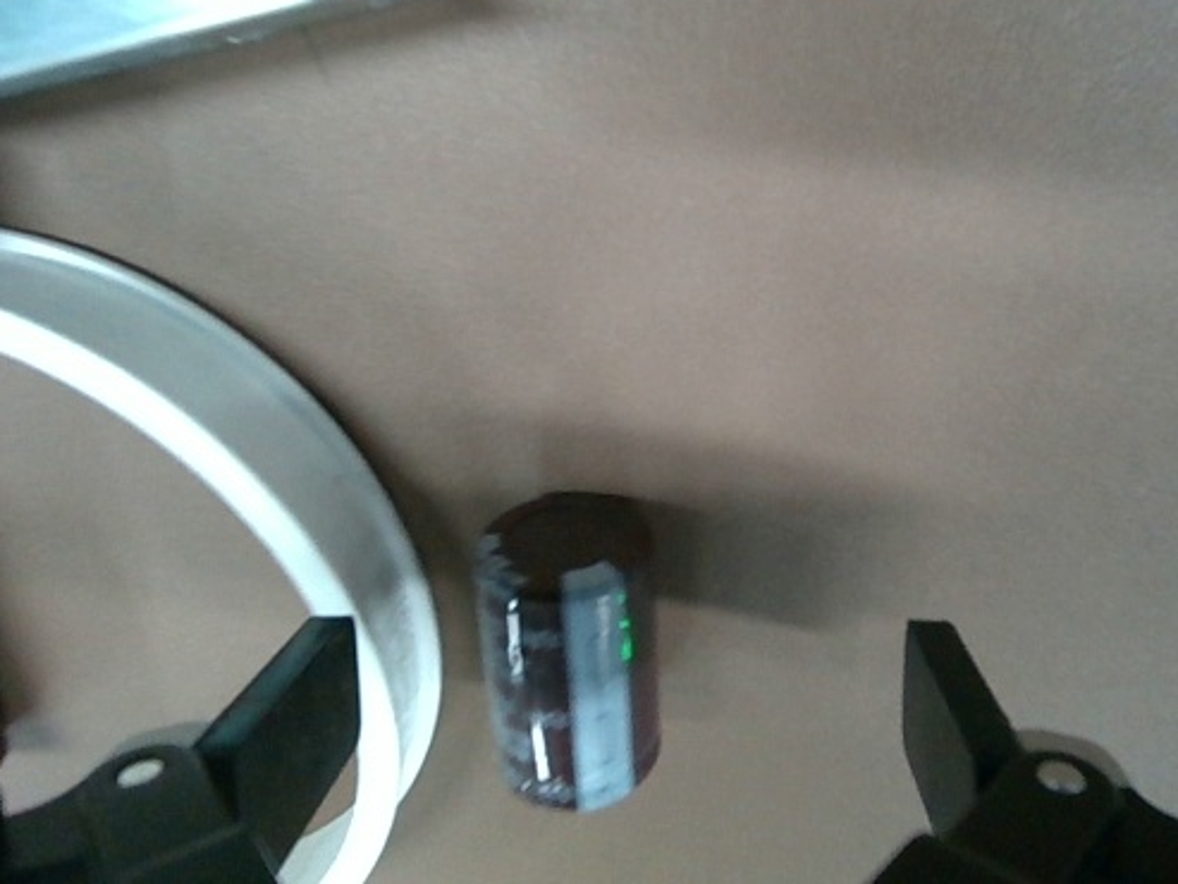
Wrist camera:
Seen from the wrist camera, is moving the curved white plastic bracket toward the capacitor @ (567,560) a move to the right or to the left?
Right.

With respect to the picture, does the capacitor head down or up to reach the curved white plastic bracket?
Up.

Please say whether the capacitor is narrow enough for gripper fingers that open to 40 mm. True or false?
True.

